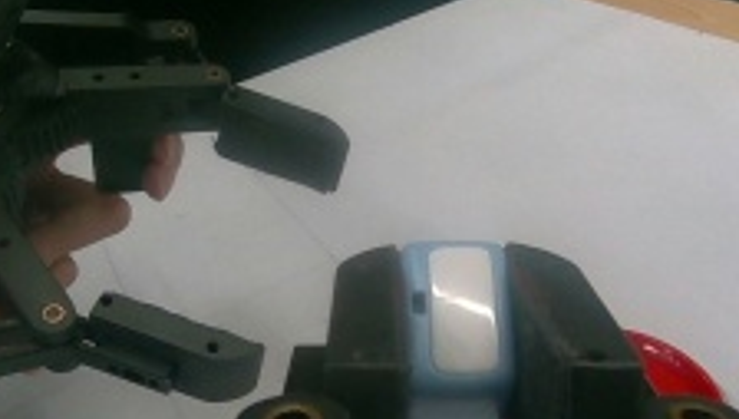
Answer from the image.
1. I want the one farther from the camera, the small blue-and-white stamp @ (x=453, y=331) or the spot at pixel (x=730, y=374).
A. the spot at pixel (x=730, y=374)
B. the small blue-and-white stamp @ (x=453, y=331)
A
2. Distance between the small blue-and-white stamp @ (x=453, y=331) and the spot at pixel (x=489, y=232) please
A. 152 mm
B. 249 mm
B
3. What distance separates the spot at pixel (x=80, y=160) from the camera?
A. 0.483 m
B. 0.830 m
A
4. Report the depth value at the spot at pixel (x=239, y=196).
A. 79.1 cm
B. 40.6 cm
B
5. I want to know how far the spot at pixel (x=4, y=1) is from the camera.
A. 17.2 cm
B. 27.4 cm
A
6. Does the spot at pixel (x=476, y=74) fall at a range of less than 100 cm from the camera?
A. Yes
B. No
A
